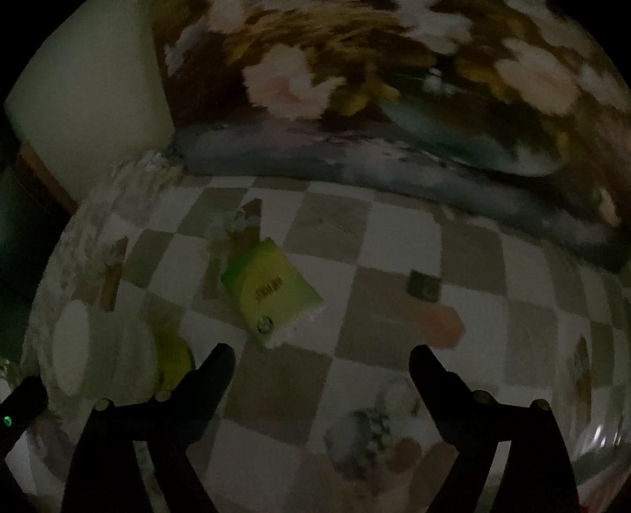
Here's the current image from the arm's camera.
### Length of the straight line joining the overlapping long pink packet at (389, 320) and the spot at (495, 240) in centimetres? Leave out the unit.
not in this picture

